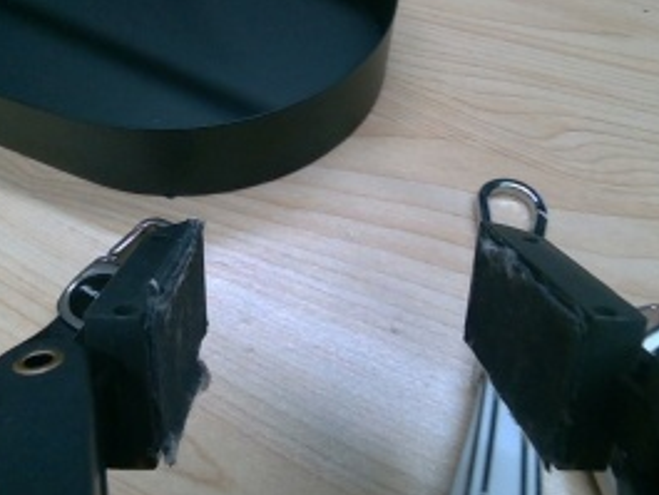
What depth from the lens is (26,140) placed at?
6.78 inches

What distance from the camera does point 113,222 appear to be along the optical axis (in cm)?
16.9

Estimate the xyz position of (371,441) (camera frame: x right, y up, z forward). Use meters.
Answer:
(0.010, -0.048, 0.136)

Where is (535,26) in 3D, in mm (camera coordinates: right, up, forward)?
(89, 96, 239)

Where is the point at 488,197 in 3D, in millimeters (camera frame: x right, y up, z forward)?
(52, 16, 182)

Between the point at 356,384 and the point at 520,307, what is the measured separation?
0.220 ft

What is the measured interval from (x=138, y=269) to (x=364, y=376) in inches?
3.17

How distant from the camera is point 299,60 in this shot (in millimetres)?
215

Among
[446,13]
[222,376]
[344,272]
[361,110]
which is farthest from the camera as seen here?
[446,13]

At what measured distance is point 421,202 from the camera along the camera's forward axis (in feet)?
0.591

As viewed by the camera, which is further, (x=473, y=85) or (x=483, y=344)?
(x=473, y=85)

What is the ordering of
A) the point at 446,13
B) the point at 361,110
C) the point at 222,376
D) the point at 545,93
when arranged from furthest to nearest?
the point at 446,13 → the point at 545,93 → the point at 361,110 → the point at 222,376

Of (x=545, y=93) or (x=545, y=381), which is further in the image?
(x=545, y=93)

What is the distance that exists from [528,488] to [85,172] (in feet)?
0.509

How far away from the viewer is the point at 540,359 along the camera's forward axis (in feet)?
0.266

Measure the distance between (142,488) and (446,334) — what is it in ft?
0.289

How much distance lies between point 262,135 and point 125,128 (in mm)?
40

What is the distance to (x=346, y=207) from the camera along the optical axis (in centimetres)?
17.7

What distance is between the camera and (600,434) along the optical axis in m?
0.076

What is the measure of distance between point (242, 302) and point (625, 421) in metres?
0.104

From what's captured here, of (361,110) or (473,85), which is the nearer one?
(361,110)

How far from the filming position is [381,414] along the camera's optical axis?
140 mm

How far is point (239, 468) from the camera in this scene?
0.426ft
